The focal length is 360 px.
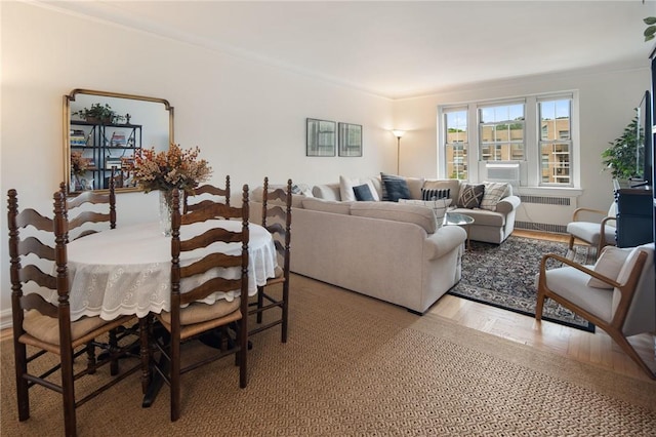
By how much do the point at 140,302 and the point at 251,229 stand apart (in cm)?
89

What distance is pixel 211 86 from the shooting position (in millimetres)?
4023

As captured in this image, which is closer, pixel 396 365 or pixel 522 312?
pixel 396 365

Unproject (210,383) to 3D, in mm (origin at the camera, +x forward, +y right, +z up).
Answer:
(1969, -639, -895)

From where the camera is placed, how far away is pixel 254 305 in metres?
2.87

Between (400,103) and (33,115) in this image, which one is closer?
(33,115)

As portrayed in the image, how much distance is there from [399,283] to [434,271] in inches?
11.5

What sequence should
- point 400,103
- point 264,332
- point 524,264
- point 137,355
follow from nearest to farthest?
1. point 137,355
2. point 264,332
3. point 524,264
4. point 400,103

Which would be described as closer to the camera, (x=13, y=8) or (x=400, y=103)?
(x=13, y=8)

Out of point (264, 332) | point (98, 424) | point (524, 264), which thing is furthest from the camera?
point (524, 264)

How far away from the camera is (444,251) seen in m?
2.80

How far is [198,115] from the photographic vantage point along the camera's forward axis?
153 inches

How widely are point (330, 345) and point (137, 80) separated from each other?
2.95 m

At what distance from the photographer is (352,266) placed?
10.6 ft

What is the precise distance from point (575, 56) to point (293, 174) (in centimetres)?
393

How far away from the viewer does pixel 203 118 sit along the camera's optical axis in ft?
13.0

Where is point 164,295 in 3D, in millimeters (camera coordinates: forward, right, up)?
(1687, -762, -361)

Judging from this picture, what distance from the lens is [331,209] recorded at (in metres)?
3.36

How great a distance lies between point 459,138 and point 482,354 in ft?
17.5

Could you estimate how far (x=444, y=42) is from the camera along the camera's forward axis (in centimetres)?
392

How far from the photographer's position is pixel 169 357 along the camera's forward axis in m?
1.86

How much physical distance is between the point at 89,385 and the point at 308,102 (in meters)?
4.33

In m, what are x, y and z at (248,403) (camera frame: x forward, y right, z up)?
(1.80, -0.40, -0.92)
